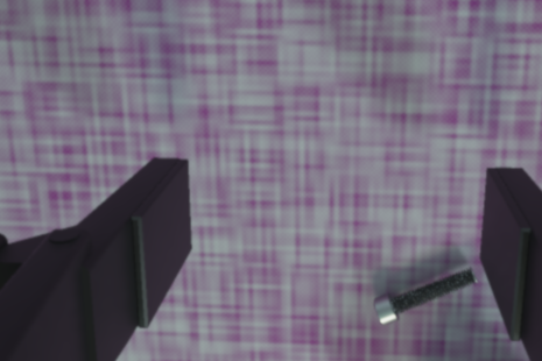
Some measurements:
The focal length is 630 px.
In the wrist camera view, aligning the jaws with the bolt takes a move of 2.2 cm right and 3.2 cm down.
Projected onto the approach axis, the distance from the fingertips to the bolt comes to 1.5 cm.
